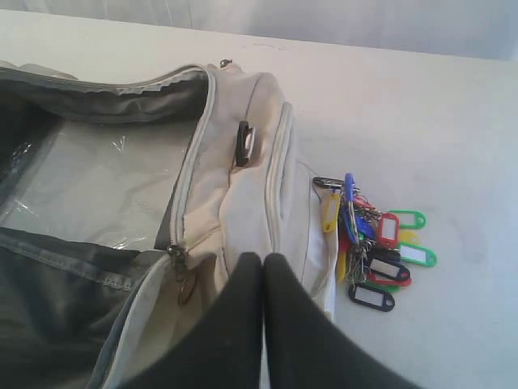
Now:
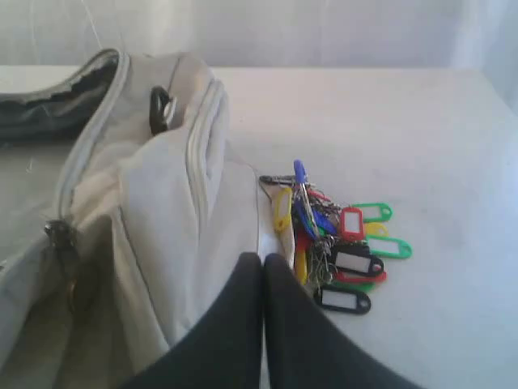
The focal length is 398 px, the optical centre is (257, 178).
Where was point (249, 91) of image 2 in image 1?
[308, 74]
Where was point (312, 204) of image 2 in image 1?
[355, 210]
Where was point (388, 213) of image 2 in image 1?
[422, 222]
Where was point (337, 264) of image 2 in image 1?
[371, 267]
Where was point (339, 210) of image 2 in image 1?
[379, 217]
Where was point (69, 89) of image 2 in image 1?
[158, 89]
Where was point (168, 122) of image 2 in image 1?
[249, 156]
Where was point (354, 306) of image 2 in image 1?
[380, 304]
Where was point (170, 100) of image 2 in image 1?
[250, 130]
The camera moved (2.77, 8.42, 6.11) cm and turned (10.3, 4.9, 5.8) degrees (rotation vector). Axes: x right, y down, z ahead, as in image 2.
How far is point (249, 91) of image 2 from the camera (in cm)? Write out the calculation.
Match in image 1: (308, 74)
Lens distortion: small
Without the rotation = (308, 74) rotated by (-10.3, -4.9, -5.8) degrees = (266, 145)
Disparity in y = 145 − 91 = 54 px
Pixels from centre = 145 − 178 = -33 px
Depth = (focal length × move down − pixels from centre × move ahead) / disparity = (398 × 8.42 − (-33) × 6.11) / 54 = (3351.16 − (-201.63)) / 54 = 3552.79 / 54 = 65.8 cm
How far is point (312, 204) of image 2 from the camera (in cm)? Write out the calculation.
Match in image 1: (355, 210)
Lens distortion: small
Without the rotation = (355, 210) rotated by (-10.3, -4.9, -5.8) degrees = (328, 274)
Disparity in y = 274 − 204 = 70 px
Pixels from centre = 274 − 178 = 96 px
Depth = (focal length × move down − pixels from centre × move ahead) / disparity = (398 × 8.42 − 96 × 6.11) / 70 = (3351.16 − 586.56) / 70 = 2764.6 / 70 = 39.5 cm
